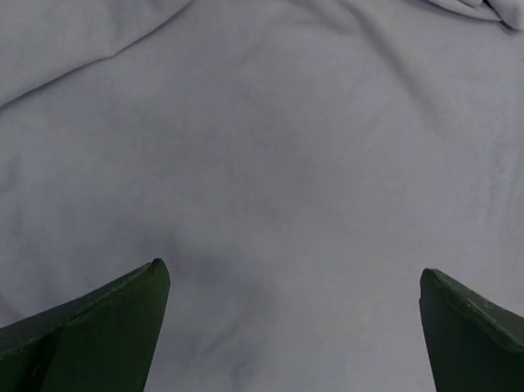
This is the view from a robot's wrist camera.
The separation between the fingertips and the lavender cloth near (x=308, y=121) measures 18.1 cm.
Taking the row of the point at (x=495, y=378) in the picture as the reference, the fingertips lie above it.
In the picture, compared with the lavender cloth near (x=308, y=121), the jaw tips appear lower.
